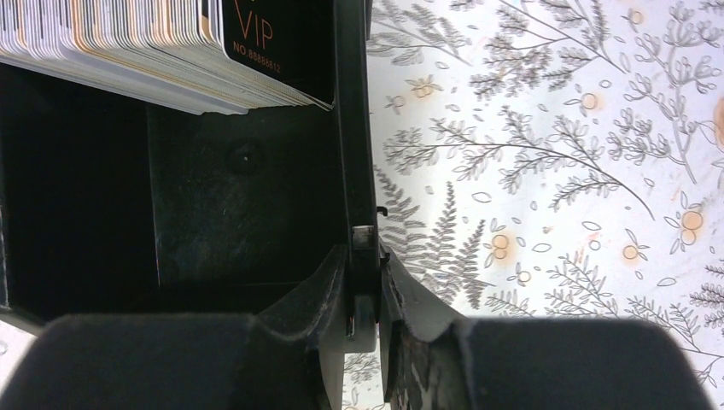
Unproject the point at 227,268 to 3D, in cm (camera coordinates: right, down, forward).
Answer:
(-7.1, 3.1, 18.9)

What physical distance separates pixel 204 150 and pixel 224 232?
0.042m

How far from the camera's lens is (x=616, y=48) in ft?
0.672

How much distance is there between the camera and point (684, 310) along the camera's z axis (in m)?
0.214

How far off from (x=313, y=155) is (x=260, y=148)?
0.088 ft

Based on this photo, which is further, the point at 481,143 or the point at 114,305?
the point at 481,143

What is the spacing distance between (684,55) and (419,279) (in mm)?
198

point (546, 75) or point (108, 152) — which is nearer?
point (108, 152)

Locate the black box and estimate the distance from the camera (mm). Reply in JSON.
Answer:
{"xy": [345, 128], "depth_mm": 110}

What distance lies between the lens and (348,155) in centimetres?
11.1

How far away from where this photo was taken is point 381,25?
0.193m

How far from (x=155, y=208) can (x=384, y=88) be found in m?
0.132

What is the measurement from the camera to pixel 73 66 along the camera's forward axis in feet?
0.368

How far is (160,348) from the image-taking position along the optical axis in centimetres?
3.2

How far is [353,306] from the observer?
0.410ft

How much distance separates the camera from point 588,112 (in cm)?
20.5

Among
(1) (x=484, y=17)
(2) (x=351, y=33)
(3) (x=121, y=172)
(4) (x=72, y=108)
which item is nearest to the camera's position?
(2) (x=351, y=33)

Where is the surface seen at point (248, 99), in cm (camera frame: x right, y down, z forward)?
(-5.0, -4.7, 15.9)
